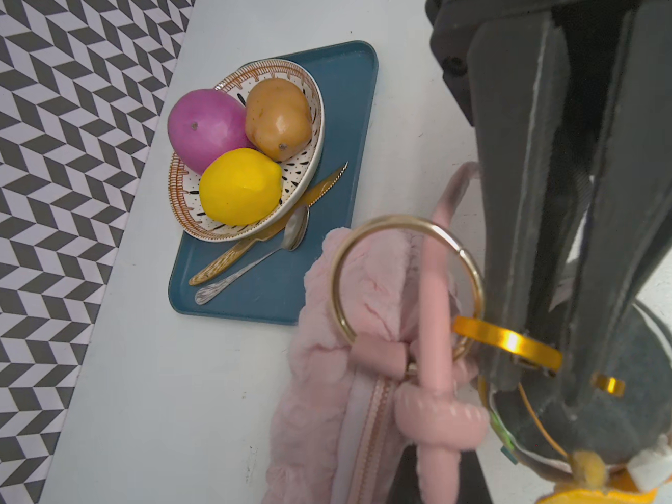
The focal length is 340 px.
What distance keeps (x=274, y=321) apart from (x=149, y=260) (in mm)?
219

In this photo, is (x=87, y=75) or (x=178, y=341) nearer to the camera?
(x=178, y=341)

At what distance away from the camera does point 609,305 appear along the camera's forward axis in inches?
2.20

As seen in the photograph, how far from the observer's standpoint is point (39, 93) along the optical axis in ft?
1.508

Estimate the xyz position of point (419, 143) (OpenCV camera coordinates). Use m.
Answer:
(0.083, -0.098, 0.322)

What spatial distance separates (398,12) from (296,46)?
0.138m

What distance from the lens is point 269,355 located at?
34.7cm

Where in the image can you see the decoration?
(640, 410)

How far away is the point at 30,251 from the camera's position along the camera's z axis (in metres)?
0.460

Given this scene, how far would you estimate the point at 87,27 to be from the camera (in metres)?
0.490

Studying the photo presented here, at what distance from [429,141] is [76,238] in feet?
1.434

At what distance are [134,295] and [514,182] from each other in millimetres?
496

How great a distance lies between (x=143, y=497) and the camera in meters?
0.384

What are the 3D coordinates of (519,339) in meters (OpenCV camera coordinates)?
(0.039, 0.018, 0.067)

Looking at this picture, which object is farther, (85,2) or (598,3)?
(85,2)

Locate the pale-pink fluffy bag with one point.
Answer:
(317, 436)

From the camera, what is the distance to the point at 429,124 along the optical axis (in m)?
0.322

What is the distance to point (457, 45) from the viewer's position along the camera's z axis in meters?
0.081

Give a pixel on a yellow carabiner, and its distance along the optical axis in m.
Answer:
(507, 341), 0.067 m

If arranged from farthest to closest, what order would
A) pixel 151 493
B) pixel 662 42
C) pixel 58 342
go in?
pixel 58 342 > pixel 151 493 > pixel 662 42
